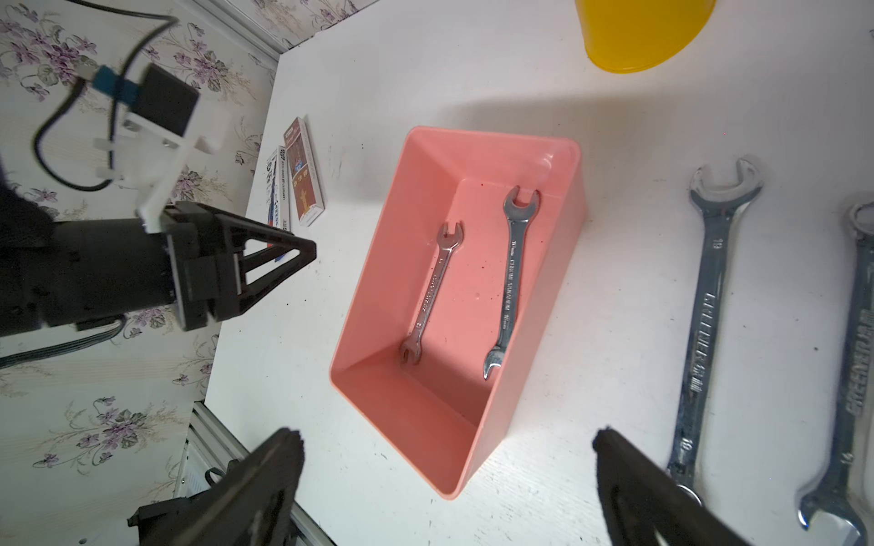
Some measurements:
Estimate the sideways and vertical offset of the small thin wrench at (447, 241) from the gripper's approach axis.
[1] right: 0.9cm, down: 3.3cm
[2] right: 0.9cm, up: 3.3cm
[1] right: 0.9cm, down: 3.3cm

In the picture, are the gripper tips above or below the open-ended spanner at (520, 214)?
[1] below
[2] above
[1] below

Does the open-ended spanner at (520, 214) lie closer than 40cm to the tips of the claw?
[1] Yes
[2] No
[1] Yes

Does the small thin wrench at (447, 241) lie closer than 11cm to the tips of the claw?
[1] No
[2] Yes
[1] No

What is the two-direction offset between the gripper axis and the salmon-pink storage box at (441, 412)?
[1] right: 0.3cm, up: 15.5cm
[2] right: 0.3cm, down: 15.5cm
[2] right: 0.3cm, down: 15.5cm

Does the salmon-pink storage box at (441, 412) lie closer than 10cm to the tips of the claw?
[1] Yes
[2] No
[2] No

